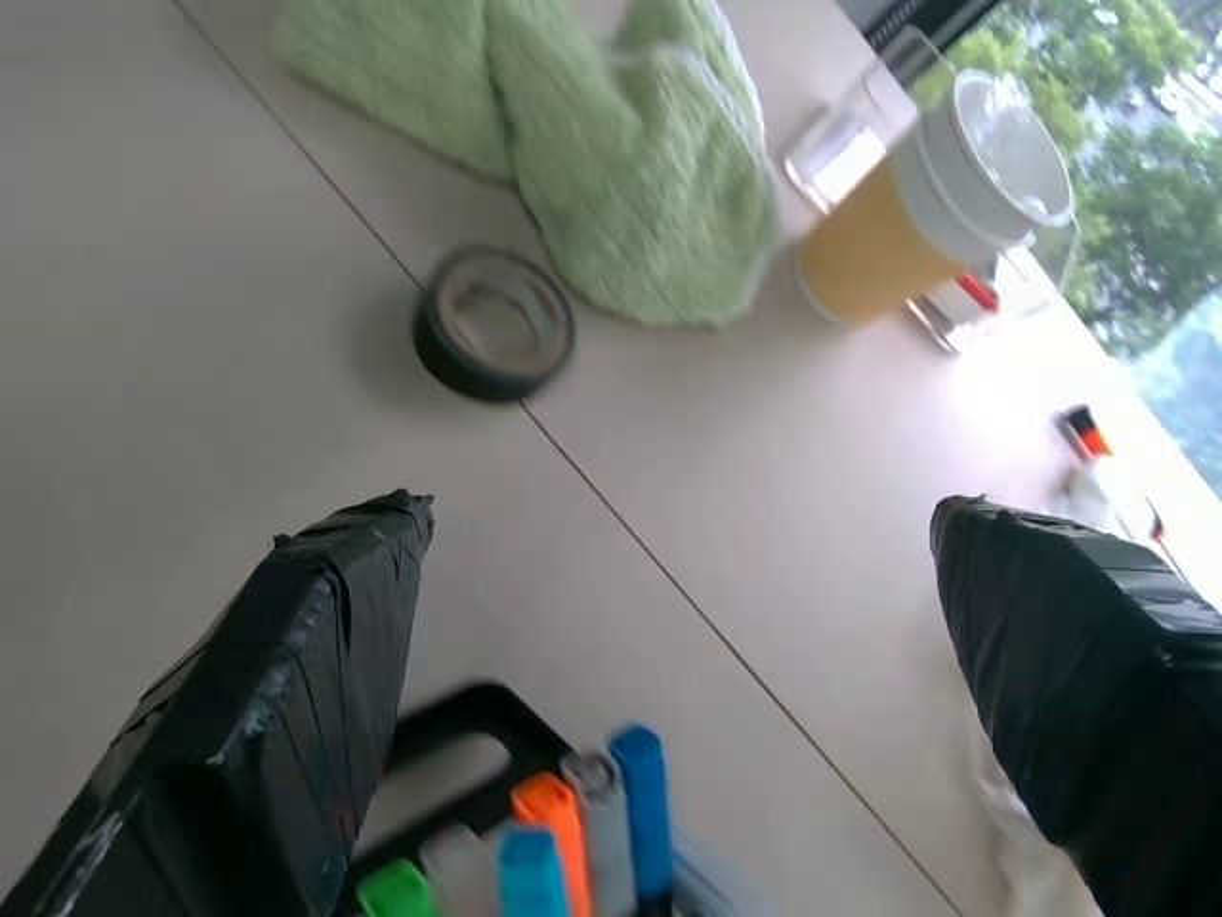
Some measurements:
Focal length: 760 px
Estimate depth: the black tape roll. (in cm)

24.4 cm

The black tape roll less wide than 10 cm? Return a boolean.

true

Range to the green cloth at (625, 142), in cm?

26.6 cm

